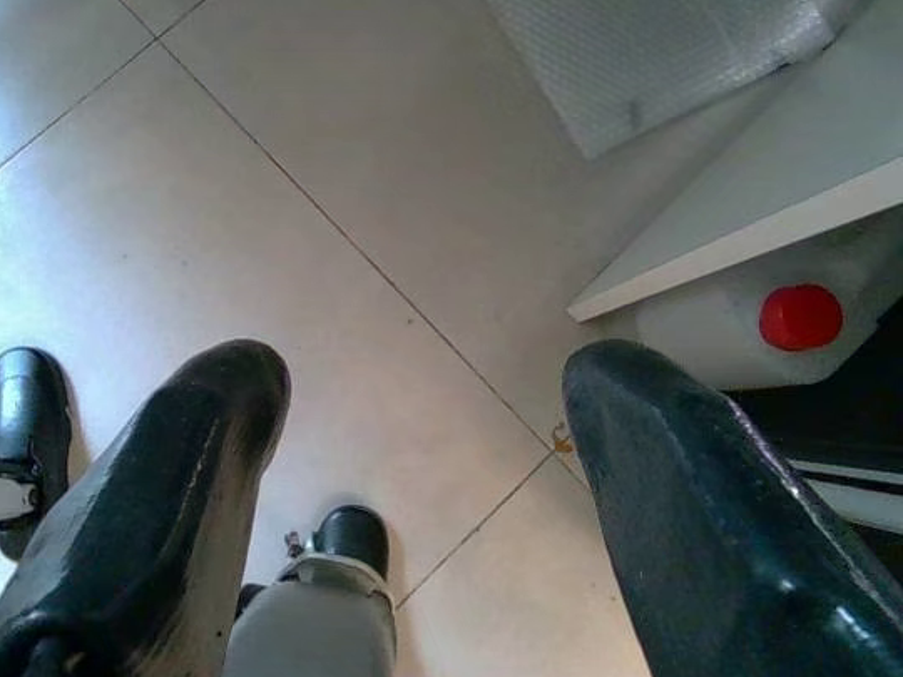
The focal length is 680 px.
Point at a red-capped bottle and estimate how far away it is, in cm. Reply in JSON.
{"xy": [800, 316], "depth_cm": 43.1}
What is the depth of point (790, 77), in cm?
59.8
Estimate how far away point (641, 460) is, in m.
0.08
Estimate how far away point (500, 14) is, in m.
0.63
